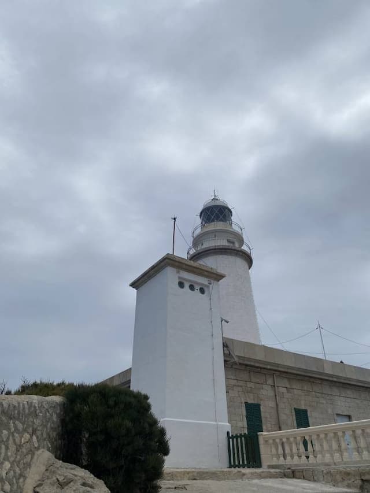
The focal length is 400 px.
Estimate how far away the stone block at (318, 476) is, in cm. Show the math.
Endpoints: (318, 468), (318, 482)
Physical size ≈ 25.6 cm
Size in the image = 482 - 468 = 14 px
Depth = focal length · physical size / size in the image = 400 · 25.6 / 14 = 731.4 cm
